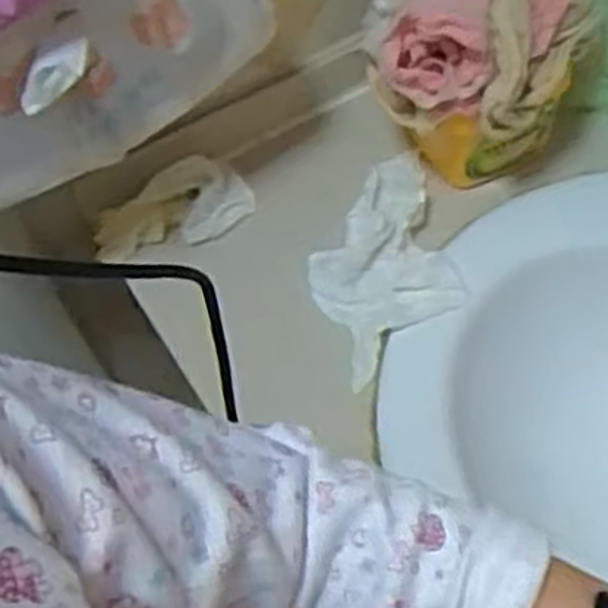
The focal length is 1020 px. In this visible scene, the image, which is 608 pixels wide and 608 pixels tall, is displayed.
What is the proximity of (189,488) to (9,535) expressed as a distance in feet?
0.291

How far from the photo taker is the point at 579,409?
813mm

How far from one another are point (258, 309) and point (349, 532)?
386 millimetres

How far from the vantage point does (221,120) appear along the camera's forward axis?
86.6 centimetres

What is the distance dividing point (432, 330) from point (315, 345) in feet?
0.293

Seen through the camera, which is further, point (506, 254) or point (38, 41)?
point (506, 254)

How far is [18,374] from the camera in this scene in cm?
35.9

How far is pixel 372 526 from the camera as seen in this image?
40.8 cm

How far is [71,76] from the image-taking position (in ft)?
1.925

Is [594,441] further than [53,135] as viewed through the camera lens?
Yes

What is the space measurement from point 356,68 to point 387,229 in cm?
17.1

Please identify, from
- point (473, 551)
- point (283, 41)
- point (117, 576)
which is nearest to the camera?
point (117, 576)

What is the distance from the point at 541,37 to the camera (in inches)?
27.73

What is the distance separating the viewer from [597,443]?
2.679 ft

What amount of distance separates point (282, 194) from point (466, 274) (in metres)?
0.198

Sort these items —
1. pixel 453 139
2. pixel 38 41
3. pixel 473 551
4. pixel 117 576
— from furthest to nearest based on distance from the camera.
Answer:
pixel 453 139, pixel 38 41, pixel 473 551, pixel 117 576

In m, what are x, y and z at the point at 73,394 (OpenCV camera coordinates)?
(-0.080, 0.032, 0.367)

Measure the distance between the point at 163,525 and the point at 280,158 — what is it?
589mm

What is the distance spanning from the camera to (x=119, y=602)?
33.0 centimetres

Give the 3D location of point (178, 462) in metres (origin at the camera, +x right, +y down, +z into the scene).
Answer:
(-0.045, 0.056, 0.371)

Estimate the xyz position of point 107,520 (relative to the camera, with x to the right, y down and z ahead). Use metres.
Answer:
(-0.061, 0.067, 0.324)

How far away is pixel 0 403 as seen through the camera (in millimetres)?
319

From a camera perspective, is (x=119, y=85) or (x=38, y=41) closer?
(x=38, y=41)
